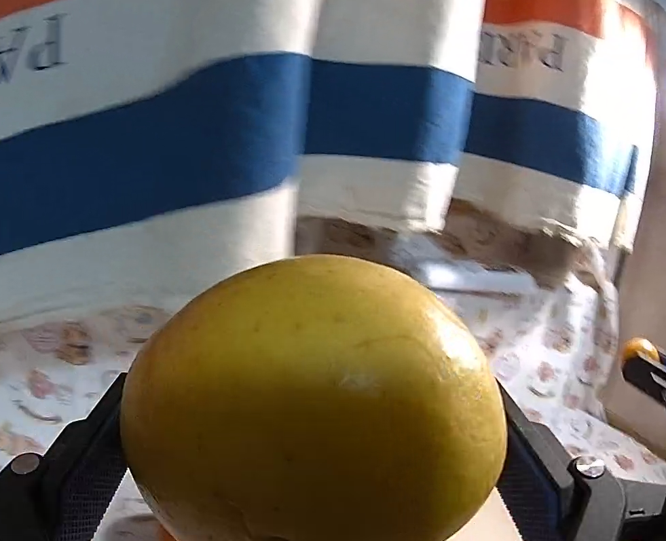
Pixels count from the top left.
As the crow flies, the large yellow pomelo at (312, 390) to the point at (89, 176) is 0.19 metres.
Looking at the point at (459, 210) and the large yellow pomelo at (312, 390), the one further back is the point at (459, 210).
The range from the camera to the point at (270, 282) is 0.08 metres.
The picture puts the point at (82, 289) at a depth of 0.20 metres.
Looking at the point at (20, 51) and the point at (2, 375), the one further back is the point at (2, 375).
